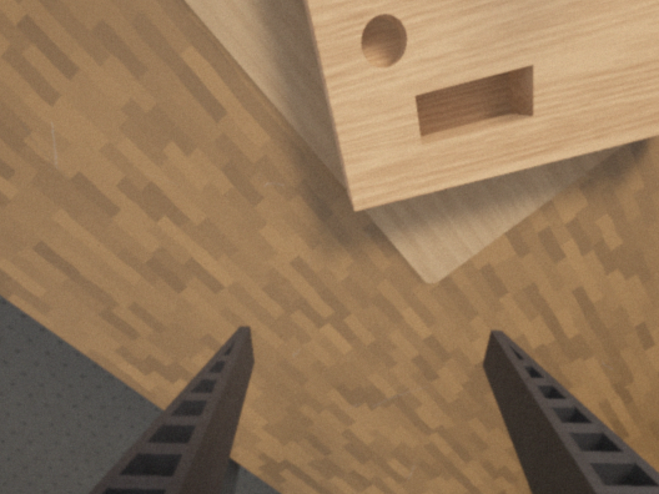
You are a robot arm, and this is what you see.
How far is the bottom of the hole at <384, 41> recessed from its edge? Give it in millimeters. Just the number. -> 13
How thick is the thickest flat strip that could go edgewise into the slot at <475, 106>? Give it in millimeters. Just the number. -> 24
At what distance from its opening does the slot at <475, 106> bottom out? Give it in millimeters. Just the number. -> 26
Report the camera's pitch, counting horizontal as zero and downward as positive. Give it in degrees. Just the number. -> 68
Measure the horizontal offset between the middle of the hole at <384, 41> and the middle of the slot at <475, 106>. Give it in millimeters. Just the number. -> 56
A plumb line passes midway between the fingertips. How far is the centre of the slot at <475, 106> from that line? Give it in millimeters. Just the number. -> 103
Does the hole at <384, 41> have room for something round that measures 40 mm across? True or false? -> False.
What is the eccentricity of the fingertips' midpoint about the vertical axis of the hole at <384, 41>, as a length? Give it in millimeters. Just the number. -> 109
